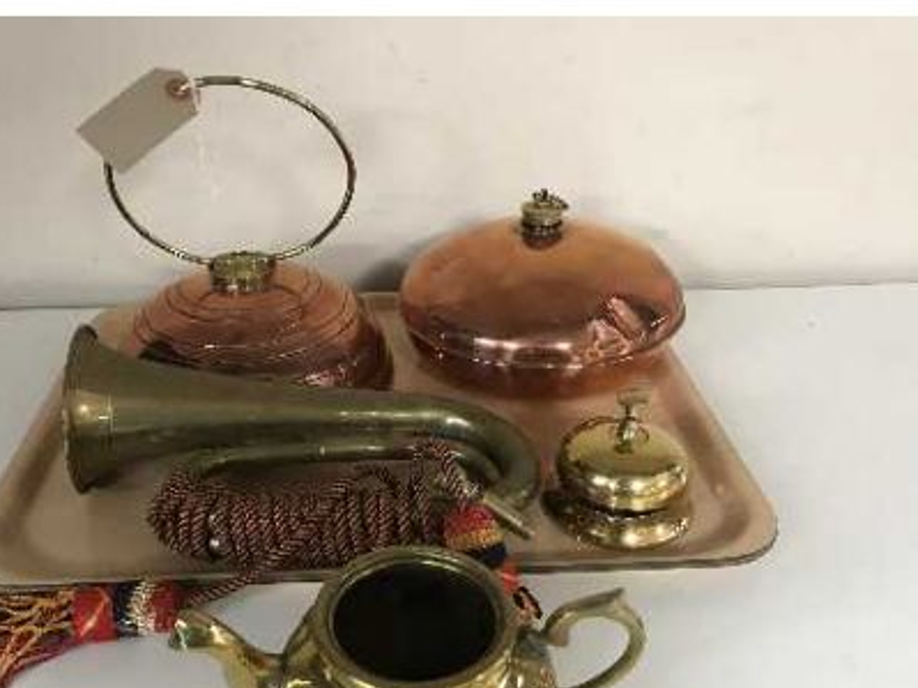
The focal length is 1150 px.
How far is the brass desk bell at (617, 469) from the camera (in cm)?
60.7
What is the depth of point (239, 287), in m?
0.711
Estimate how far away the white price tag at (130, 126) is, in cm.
67.8
